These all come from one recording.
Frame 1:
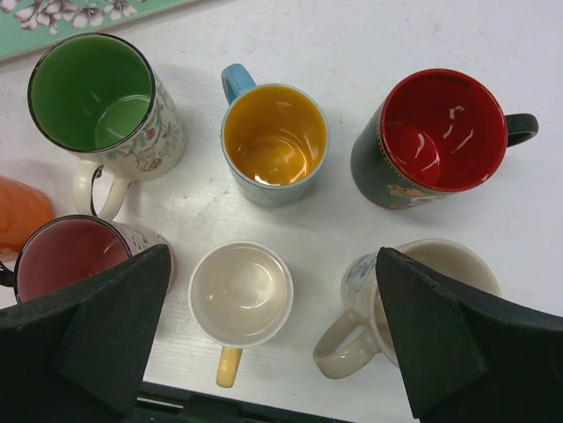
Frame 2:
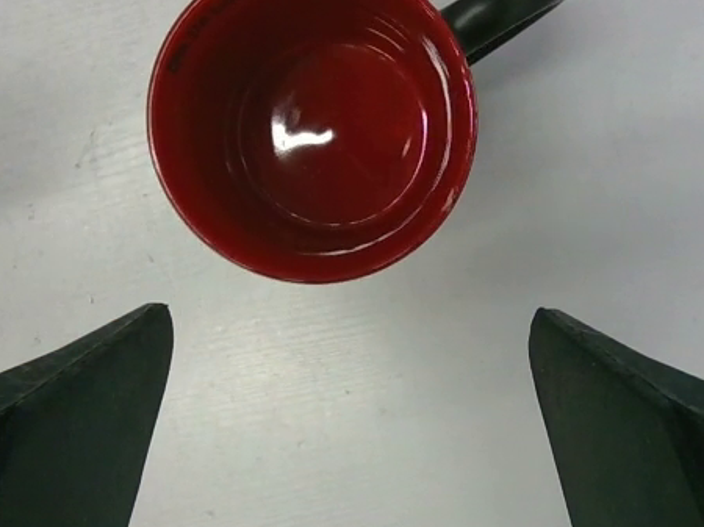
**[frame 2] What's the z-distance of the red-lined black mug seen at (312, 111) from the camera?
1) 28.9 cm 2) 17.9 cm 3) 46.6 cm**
1

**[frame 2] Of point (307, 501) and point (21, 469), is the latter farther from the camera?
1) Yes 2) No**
2

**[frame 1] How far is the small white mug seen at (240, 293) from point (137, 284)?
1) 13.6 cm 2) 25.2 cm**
2

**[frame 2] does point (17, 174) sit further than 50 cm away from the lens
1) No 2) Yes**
1

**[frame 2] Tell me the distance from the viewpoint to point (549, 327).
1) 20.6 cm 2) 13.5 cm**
2

